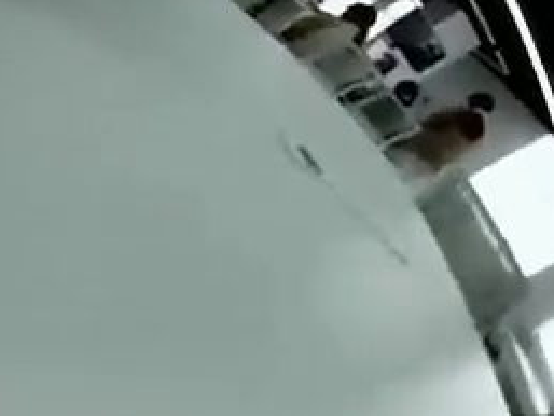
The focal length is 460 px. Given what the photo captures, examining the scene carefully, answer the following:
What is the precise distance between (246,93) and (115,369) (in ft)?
1.299

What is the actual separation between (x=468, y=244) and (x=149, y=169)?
1138 millimetres

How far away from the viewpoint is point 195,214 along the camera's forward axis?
0.851 ft

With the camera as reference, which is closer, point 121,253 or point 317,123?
point 121,253

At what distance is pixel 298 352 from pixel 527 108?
556.9cm

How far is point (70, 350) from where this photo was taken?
0.458 ft

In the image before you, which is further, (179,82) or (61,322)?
(179,82)

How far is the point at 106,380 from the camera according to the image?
143 mm

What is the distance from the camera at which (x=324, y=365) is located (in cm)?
27.4

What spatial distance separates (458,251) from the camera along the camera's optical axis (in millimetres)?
1214

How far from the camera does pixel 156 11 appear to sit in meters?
0.447

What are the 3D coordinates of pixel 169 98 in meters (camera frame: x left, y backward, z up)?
(0.078, -0.331, 0.086)

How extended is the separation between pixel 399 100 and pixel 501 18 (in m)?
2.529

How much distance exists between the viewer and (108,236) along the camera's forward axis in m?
0.191

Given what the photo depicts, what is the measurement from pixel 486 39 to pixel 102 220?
230.88 inches

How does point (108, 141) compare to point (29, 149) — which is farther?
point (108, 141)

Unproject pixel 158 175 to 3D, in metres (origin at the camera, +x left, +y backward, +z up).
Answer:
(0.066, -0.255, 0.020)

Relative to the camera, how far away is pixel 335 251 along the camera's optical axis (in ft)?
1.363

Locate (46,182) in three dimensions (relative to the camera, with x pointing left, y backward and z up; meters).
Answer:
(0.098, -0.180, 0.017)

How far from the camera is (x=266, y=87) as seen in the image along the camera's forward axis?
590mm

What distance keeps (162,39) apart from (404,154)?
9.523 feet

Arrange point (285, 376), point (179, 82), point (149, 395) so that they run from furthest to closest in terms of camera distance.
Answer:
point (179, 82)
point (285, 376)
point (149, 395)

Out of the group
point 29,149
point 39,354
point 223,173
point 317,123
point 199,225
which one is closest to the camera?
point 39,354
